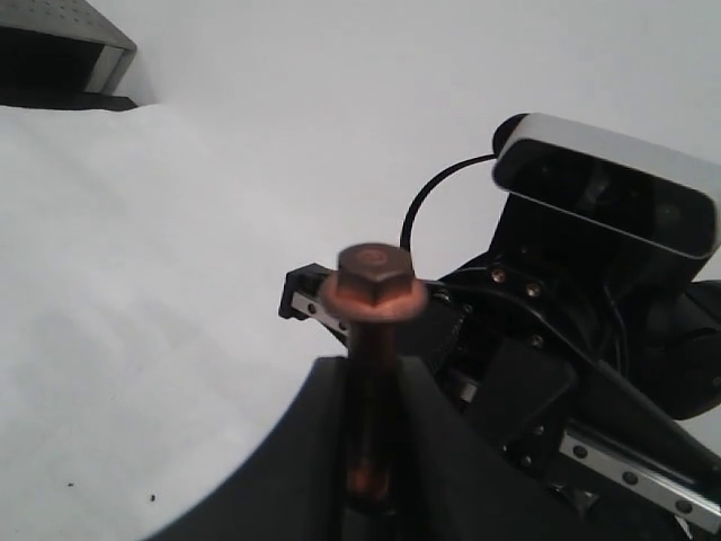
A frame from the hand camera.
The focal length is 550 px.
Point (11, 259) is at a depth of 0.411m.
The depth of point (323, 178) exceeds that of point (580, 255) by 0.564m.
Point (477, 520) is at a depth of 0.063m.
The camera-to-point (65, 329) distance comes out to 0.394m.
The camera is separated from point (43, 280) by 0.416m.
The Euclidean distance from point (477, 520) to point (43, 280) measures 0.432m.
